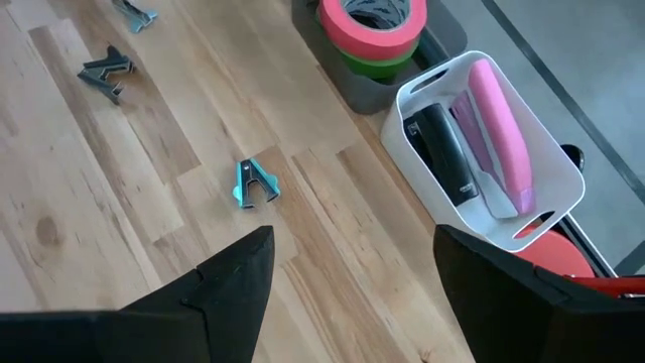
What would the coordinates of the teal remover be in the camera's reference frame (x right, y down, z forward), in cm?
(-8.1, 0.2, 35.5)
